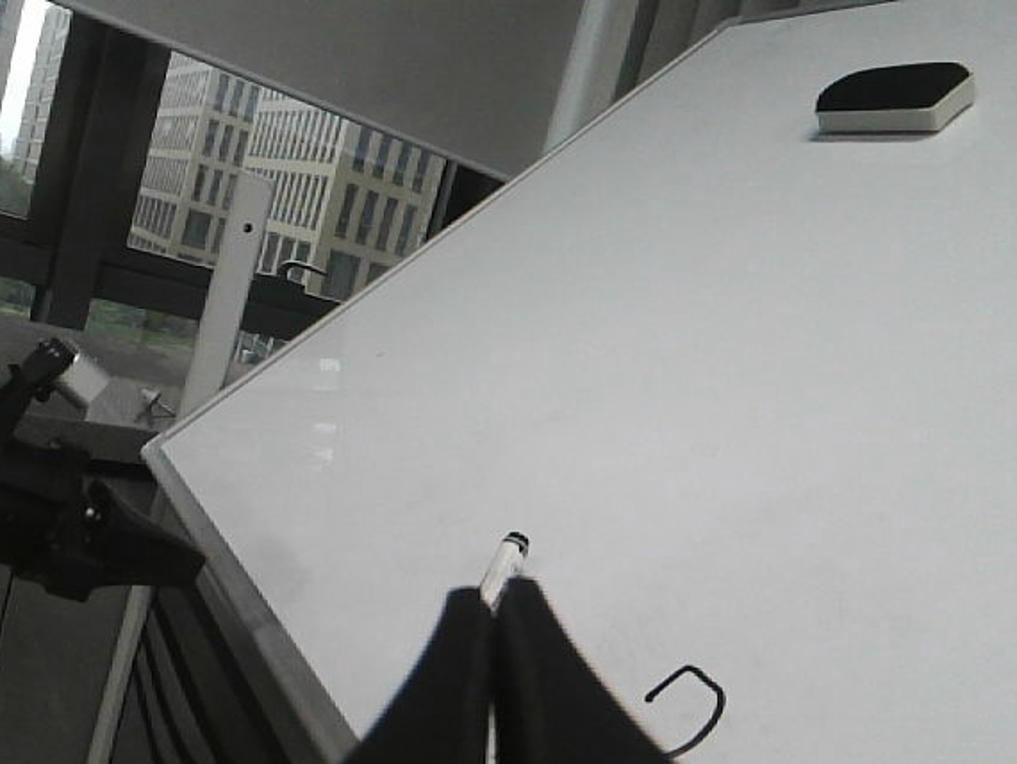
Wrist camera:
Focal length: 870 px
Query: What's your best estimate of how long the black-and-white eraser is? In cm, please.
Result: 11.7 cm
Query: How far does the camera sit from the dark stand? In cm, please.
Result: 43.5 cm
Query: Quick check: how far is the dark stand @ (47, 507) from the black-and-white eraser @ (892, 100)? In cm, please.
Result: 63.6 cm
